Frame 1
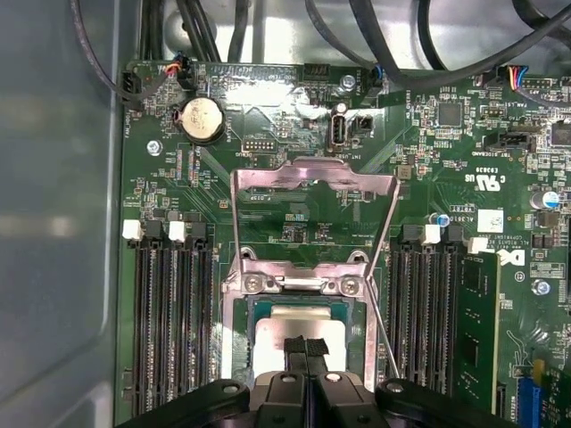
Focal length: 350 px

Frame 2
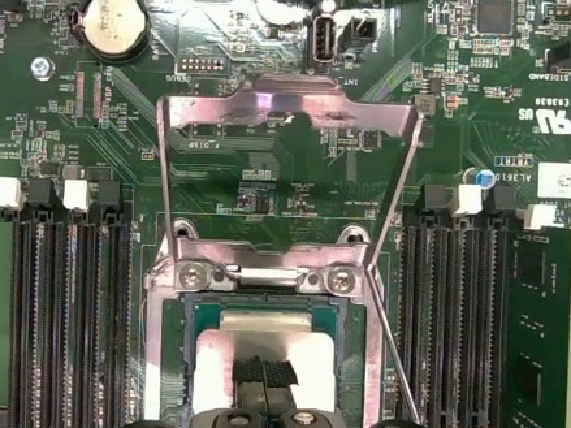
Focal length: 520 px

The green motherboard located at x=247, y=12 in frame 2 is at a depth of 17 centimetres.
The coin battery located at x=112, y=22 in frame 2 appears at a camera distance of 15 centimetres.
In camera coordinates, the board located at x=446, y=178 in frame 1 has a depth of 18 centimetres.
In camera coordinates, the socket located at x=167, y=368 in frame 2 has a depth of 17 centimetres.
